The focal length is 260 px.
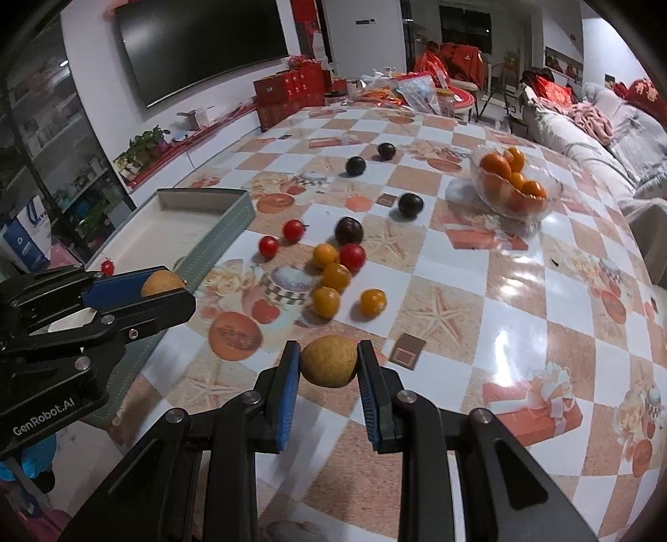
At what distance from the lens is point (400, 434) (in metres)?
0.066

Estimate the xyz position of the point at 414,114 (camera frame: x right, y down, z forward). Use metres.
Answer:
(0.192, -0.373, 0.446)

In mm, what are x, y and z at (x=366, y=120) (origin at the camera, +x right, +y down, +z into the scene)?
(82, -347, 454)

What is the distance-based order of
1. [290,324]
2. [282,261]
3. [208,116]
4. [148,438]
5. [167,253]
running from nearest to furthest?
[148,438]
[290,324]
[282,261]
[167,253]
[208,116]

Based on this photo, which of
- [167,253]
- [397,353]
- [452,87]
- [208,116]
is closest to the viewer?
[397,353]

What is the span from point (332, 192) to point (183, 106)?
2194mm

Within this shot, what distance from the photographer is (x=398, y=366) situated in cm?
16.3

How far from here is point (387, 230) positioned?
0.794ft

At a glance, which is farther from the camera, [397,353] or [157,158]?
[157,158]

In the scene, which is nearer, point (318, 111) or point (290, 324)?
point (290, 324)

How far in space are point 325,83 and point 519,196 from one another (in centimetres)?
287.0

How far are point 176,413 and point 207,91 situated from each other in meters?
2.561

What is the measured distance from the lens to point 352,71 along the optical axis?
328.6 cm

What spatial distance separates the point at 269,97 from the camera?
71.36 inches

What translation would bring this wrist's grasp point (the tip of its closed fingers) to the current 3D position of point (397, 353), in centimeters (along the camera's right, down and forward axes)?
(4.8, 1.1, 3.9)

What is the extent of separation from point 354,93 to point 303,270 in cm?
103.2

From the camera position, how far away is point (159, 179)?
144.3cm

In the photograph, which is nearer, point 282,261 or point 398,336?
point 398,336

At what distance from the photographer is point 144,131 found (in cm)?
131.8

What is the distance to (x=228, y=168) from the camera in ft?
1.307

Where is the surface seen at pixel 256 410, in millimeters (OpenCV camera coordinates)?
(-23, 41, 74)

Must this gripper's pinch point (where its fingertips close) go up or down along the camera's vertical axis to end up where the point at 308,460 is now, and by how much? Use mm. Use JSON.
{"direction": "down", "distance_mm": 72}

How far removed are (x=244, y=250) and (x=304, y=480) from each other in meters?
0.215

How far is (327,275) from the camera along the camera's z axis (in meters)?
0.198

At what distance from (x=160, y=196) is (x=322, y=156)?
0.885ft

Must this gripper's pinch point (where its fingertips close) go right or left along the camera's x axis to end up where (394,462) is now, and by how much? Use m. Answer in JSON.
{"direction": "right", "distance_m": 0.040}

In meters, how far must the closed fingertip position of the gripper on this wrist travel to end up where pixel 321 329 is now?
0.061
